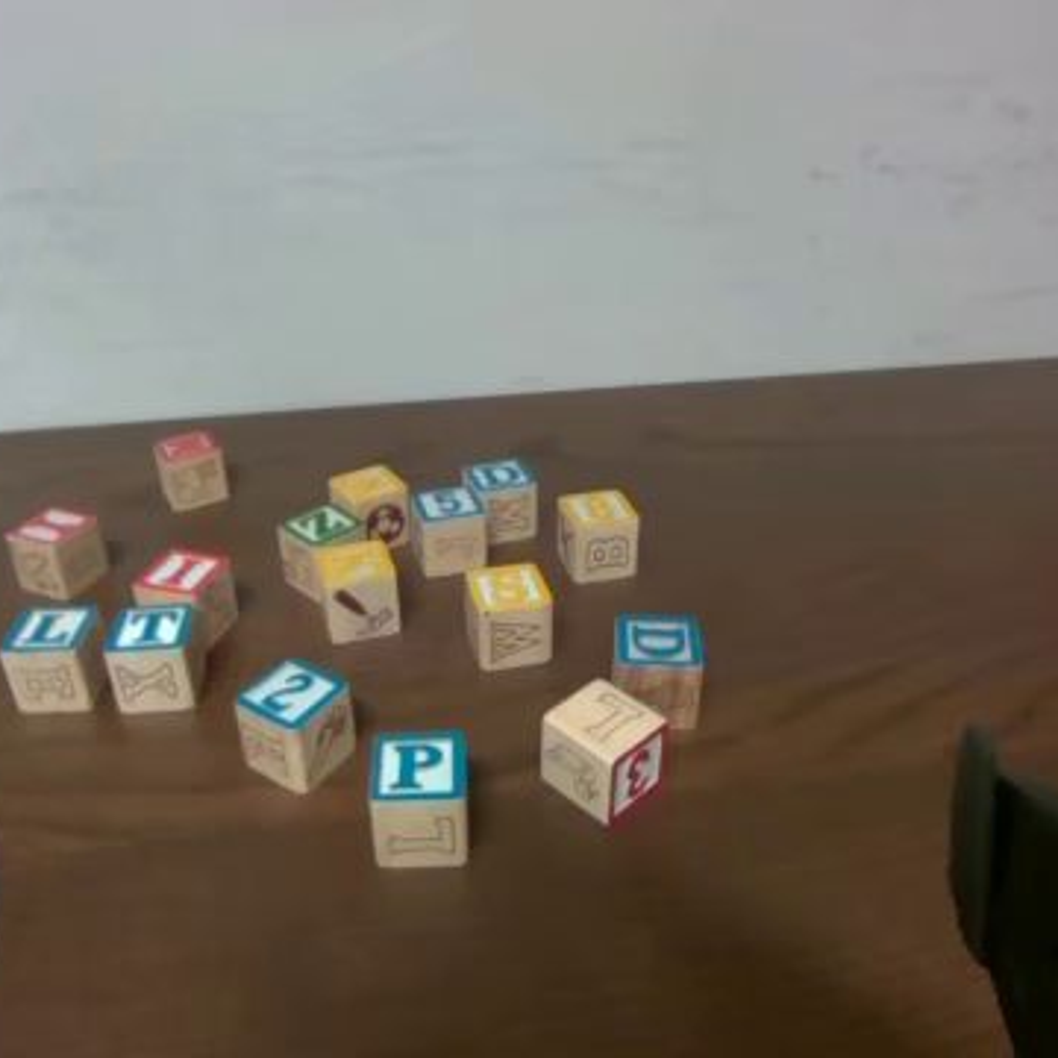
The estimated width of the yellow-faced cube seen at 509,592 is 32 mm.
